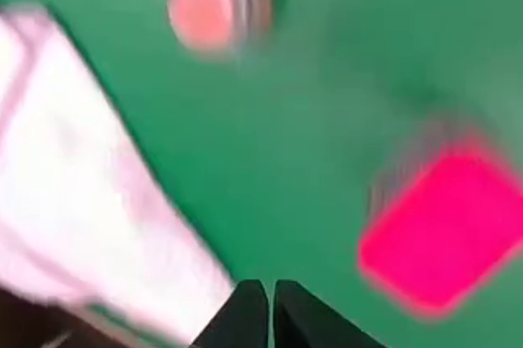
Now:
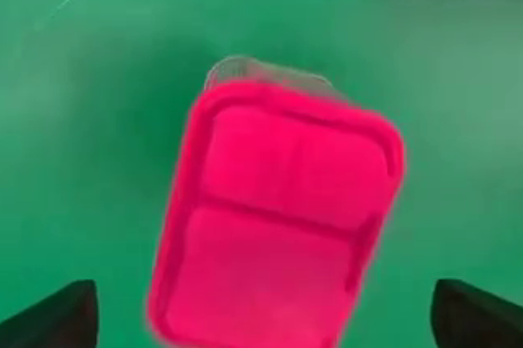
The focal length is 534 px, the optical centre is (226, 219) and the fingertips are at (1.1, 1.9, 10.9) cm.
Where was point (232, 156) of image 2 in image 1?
[447, 192]
